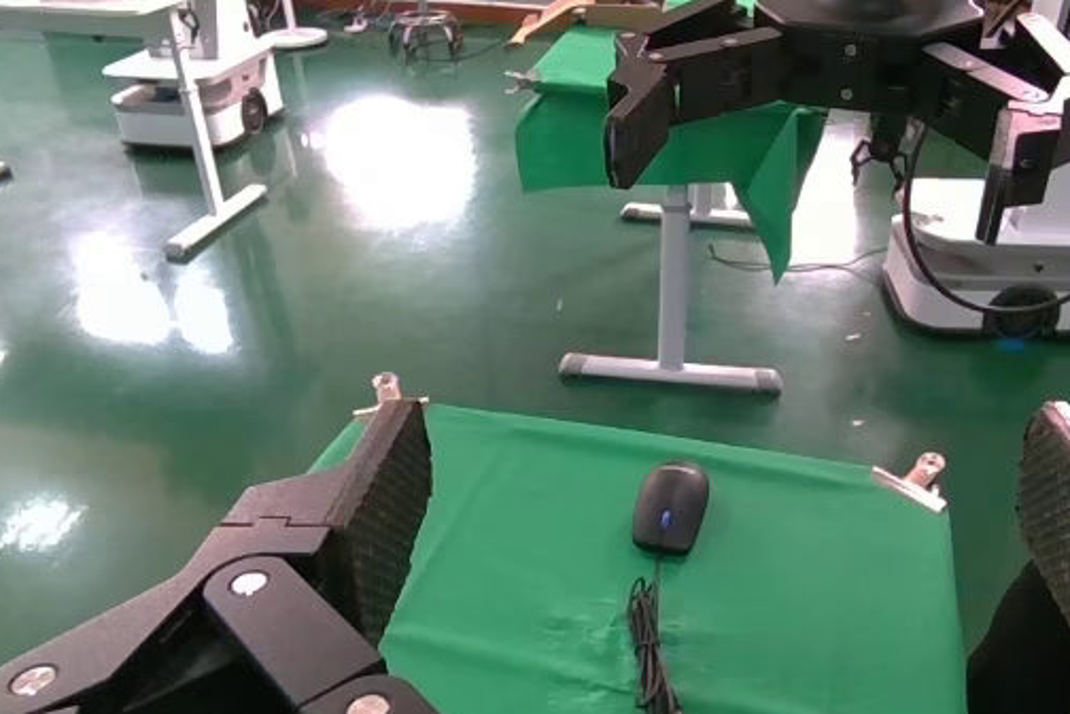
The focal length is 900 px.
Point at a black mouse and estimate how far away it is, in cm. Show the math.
Position in the image: (671, 506)
Edges: (661, 556), (680, 462)
Span in the image = √((680 - 661)² + (556 - 462)²) = 96 px
Actual span ≈ 9.1 cm
Distance from the camera = focal length · actual span / span in the image = 900 · 9.1 / 96 = 85.3 cm
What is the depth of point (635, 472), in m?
0.860
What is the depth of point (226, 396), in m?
2.006
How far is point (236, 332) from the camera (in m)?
2.205
